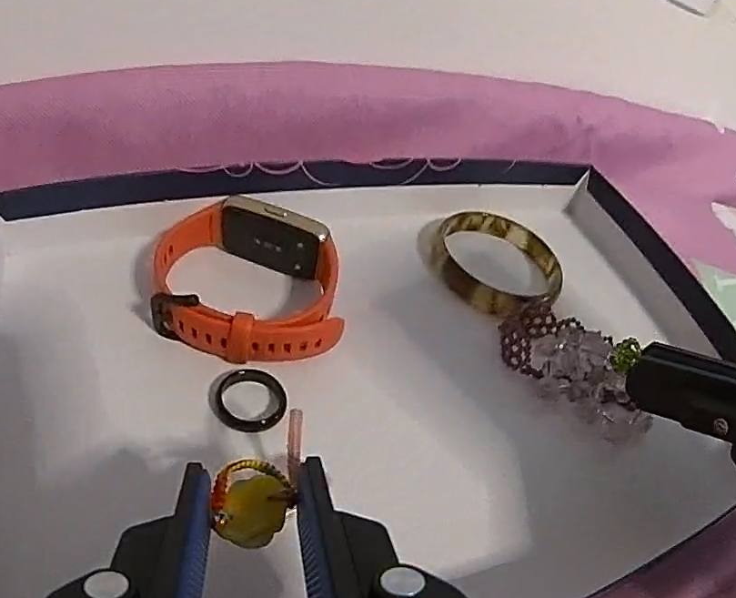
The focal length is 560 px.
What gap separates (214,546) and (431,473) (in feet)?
0.23

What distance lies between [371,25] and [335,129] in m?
0.07

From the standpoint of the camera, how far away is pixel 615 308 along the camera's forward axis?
0.848 feet

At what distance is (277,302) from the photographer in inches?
8.14

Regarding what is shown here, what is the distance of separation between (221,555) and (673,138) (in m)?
0.47

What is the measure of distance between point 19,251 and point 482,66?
29.2 centimetres

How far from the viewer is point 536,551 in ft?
0.52

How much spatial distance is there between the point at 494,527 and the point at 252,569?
0.08m

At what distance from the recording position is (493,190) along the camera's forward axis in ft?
0.91

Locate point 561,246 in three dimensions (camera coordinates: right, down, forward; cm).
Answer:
(10.3, -2.8, 28.2)

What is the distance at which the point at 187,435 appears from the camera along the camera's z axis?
160 millimetres

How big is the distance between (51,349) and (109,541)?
74 mm

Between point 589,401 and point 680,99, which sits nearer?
point 589,401

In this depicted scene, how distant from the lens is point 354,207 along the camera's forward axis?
9.81 inches

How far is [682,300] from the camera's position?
24.7cm

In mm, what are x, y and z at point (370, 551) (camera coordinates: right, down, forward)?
(2, 41, 86)

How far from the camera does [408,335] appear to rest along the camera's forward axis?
0.691 ft

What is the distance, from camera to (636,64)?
0.38 m

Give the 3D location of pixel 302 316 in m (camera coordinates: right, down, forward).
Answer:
(-0.021, 0.006, 0.182)

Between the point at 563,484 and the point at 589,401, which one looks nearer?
the point at 563,484

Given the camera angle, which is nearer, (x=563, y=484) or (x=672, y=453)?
(x=563, y=484)

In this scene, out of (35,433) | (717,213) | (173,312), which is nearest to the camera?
(35,433)

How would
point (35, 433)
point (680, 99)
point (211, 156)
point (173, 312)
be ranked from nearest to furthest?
1. point (35, 433)
2. point (173, 312)
3. point (211, 156)
4. point (680, 99)
